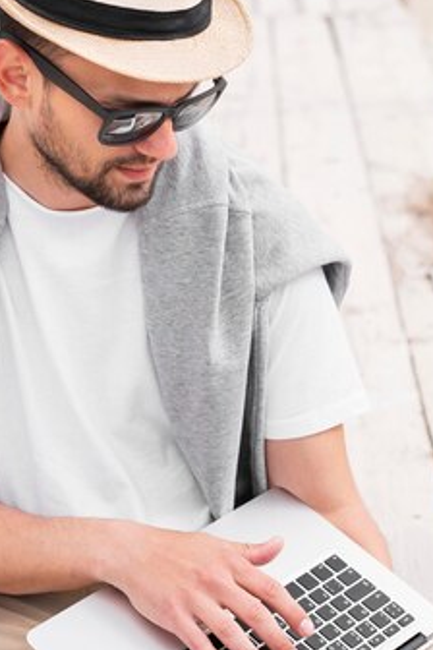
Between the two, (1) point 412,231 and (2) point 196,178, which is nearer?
(2) point 196,178

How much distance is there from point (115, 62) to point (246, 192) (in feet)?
1.26

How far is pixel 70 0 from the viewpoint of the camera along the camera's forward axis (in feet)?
5.74

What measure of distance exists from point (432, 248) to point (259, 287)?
72.6 inches

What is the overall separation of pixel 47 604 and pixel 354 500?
0.41 meters

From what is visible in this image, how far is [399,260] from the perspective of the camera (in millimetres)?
3727

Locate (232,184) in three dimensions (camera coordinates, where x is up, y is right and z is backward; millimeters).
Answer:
(173, 20, -2038)

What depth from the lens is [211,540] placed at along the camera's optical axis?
74.4 inches

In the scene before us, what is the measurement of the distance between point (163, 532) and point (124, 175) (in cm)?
41

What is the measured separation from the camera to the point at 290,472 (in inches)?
82.6

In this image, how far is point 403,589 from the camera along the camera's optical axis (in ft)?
6.53

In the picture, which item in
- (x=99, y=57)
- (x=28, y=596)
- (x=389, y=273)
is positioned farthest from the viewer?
(x=389, y=273)

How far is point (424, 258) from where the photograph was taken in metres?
3.74

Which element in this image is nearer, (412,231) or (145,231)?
(145,231)

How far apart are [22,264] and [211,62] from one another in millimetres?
368

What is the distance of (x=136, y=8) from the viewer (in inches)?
69.1

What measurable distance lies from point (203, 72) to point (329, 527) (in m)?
0.61

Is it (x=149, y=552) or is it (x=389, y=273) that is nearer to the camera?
(x=149, y=552)

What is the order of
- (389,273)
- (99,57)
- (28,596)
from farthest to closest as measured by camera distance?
(389,273) > (28,596) > (99,57)

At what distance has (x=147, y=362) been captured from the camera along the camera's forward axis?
2.03 metres

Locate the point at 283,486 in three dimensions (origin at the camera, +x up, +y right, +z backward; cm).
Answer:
(-20, 8, -212)

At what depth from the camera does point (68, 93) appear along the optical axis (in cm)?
179

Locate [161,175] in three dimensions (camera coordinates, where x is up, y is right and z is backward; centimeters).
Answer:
(18, -7, -197)
